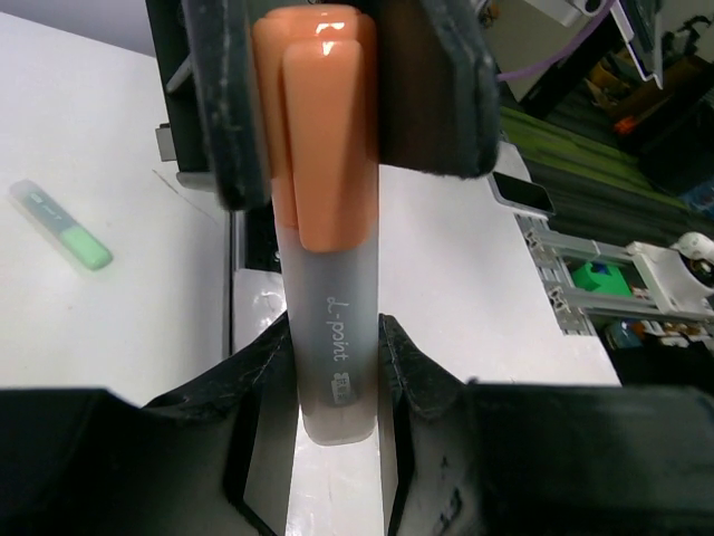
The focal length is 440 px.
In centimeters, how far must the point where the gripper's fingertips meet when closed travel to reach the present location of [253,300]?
34.1

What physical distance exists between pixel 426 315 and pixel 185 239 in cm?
31.3

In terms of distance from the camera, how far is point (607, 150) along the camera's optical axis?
3.435 meters

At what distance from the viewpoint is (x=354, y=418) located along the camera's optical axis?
0.130 m

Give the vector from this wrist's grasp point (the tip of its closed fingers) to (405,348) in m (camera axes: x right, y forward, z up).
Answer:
(0.018, -0.043, -0.002)

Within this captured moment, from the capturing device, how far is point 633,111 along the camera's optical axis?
3.686 m

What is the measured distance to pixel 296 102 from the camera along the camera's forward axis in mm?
81

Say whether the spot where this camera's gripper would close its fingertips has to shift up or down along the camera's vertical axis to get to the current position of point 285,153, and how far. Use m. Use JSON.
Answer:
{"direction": "up", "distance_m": 0.041}

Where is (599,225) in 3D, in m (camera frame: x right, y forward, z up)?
(1.500, 2.690, 0.290)

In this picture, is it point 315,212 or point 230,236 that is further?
point 230,236

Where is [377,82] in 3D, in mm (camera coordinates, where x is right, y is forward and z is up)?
(4, 81, 35)

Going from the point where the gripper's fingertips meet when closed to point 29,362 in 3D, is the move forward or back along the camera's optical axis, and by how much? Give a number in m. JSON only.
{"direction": "forward", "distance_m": 0.209}

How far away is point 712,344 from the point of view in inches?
45.86

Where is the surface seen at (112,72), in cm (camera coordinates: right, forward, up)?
(-32.0, 56.7, 26.1)

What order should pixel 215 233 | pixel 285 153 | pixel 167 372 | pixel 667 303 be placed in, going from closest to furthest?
pixel 285 153, pixel 167 372, pixel 215 233, pixel 667 303

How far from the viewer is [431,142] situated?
0.061 meters

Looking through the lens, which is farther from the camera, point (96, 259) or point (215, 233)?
point (215, 233)

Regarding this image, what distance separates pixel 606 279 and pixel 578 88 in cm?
386.0

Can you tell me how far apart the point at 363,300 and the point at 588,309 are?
2.425 ft

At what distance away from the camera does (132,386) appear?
1.252 feet

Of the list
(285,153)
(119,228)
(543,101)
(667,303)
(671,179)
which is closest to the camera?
(285,153)

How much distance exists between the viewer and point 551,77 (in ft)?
9.519

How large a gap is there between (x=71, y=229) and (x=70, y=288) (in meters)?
0.061

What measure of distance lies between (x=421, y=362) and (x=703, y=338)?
1.411 meters

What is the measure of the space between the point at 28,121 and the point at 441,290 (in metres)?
0.536

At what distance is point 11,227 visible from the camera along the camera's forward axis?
409 mm
